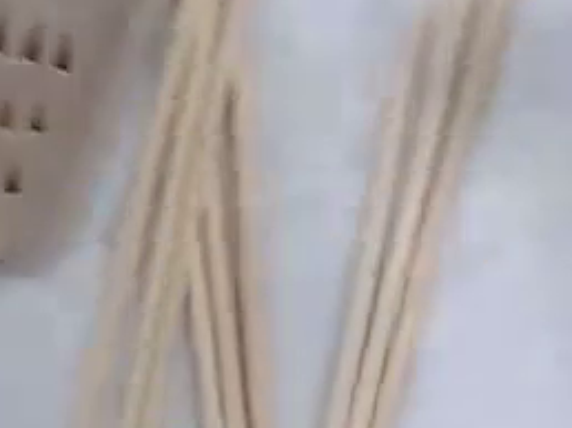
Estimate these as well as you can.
More than 0.4 metres between the camera and point x=524, y=273?
No.
Where along the depth axis is point x=100, y=364, counting from the camera (meters)?
0.266
What is the true 3D distance from point x=358, y=382 to point x=524, y=273 (meters)?
0.049
Straight-line distance, point x=100, y=364 to point x=253, y=56 (meters)?
0.091
Range to point x=198, y=114 (meters)?
0.264
Find the depth of point x=205, y=382. Answer in meters.
0.261
How far is point x=358, y=382 from me, looking through this camera (meters)?
0.252
Distance of point x=205, y=382 relative to point x=198, y=114 (meters)?
0.070
